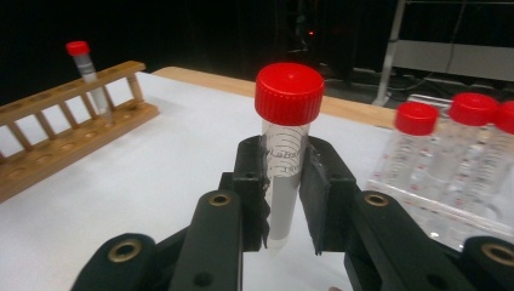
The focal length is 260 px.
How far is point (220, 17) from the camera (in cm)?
147.9
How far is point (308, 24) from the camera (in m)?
1.977
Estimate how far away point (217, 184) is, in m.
0.290
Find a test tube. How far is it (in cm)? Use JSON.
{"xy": [290, 85], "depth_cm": 6.5}
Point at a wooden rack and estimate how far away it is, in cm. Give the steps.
Location: (45, 157)
Opposite edges: (48, 90), (84, 156)
Apparent size = sqrt((84 - 48)^2 + (156 - 90)^2) = 75 px
Actual size: about 9.0 cm
Distance = focal length * actual size / apparent size = 260 * 9.0 / 75 = 31.2 cm
